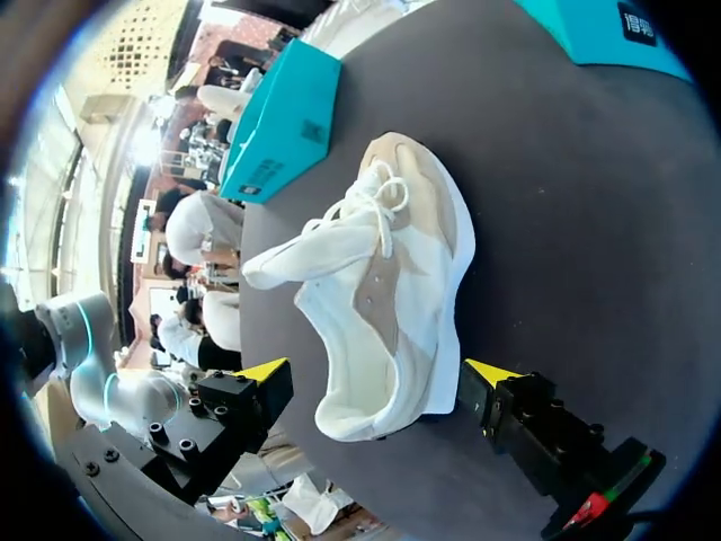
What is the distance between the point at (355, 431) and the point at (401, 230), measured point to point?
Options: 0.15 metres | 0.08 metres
0.15 metres
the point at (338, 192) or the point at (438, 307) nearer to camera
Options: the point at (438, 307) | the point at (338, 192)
the point at (438, 307)
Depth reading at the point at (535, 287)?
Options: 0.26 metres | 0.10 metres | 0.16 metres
0.16 metres
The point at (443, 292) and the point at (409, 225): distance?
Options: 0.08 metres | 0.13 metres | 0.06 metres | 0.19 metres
0.06 metres
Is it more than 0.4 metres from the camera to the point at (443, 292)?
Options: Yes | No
No
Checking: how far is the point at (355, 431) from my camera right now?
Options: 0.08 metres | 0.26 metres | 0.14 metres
0.14 metres
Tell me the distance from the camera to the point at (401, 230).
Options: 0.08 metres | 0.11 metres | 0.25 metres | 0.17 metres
0.17 metres
